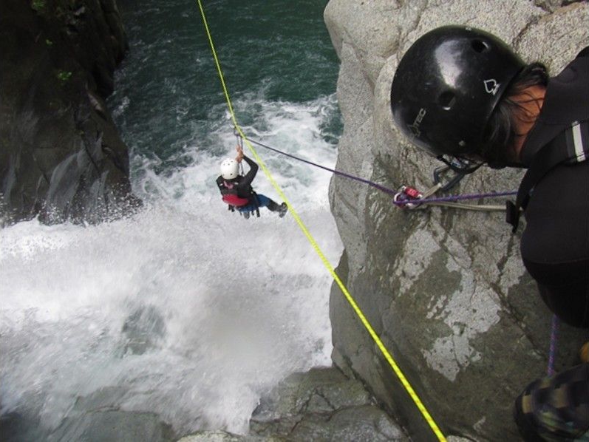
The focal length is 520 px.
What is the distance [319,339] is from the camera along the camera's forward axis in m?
5.45

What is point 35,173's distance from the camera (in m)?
7.43

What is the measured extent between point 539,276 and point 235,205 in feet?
14.9

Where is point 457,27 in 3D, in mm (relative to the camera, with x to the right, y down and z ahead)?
(602, -716, 1938)

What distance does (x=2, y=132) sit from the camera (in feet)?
22.8

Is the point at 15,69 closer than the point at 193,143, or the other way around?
the point at 15,69

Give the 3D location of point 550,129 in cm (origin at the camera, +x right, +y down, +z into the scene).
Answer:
(78, -28, 159)

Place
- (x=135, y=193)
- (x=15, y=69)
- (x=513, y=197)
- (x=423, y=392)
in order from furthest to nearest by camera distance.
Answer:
(x=135, y=193)
(x=15, y=69)
(x=423, y=392)
(x=513, y=197)

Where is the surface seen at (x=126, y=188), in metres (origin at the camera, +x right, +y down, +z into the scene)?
(-2.72, -0.52, 8.46)

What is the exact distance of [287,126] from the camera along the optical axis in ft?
31.6

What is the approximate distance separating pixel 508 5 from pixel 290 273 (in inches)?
166

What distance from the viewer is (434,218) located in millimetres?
3276

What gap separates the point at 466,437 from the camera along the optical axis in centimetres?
324

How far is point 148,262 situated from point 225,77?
500 centimetres

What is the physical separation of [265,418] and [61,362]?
101 inches

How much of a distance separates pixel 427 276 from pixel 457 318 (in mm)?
328

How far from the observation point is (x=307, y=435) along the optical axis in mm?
4102

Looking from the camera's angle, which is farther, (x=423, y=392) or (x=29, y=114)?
(x=29, y=114)

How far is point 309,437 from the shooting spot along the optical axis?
13.4 feet

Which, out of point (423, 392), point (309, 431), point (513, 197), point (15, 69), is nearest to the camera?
point (513, 197)

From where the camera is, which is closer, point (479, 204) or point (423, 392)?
point (479, 204)

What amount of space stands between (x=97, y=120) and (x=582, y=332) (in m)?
7.69

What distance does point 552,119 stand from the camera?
1598 mm
